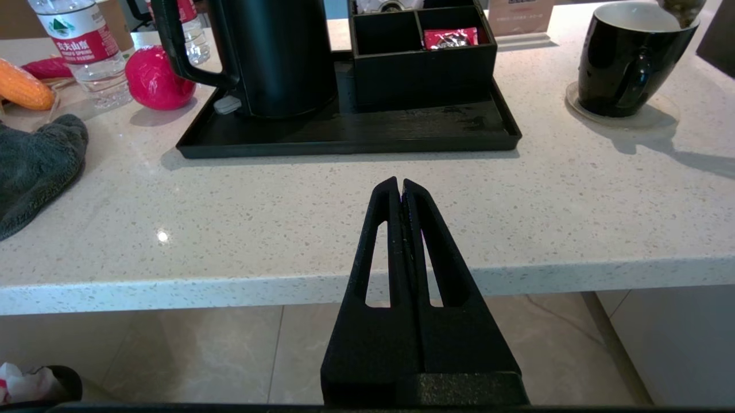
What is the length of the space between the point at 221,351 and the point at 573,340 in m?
1.072

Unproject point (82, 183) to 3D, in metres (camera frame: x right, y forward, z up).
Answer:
(-0.303, 0.383, 0.030)

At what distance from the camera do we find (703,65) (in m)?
0.485

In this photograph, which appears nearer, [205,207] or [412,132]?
[205,207]

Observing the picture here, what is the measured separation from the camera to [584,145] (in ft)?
1.246

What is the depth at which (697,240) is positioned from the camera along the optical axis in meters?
0.284

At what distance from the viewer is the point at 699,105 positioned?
0.418 m

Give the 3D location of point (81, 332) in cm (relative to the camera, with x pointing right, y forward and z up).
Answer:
(-97.5, 122.9, -41.0)

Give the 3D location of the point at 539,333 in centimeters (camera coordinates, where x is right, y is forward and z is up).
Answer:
(50.8, 111.1, -36.8)

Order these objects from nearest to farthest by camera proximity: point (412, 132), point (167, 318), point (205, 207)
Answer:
point (205, 207), point (412, 132), point (167, 318)

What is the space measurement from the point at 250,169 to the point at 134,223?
118mm

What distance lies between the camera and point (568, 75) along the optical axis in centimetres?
49.4

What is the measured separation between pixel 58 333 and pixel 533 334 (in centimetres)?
154.0

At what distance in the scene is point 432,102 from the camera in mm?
455

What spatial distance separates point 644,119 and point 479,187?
0.226 meters

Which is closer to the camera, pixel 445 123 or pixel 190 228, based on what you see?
pixel 190 228

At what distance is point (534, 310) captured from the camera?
45.71 inches

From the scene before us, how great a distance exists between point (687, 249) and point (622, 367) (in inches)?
38.29

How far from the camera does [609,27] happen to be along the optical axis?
1.162ft

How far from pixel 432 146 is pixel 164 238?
0.875 ft

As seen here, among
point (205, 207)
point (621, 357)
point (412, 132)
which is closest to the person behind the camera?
point (205, 207)

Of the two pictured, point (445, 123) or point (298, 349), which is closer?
point (445, 123)

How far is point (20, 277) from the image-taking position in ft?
0.985
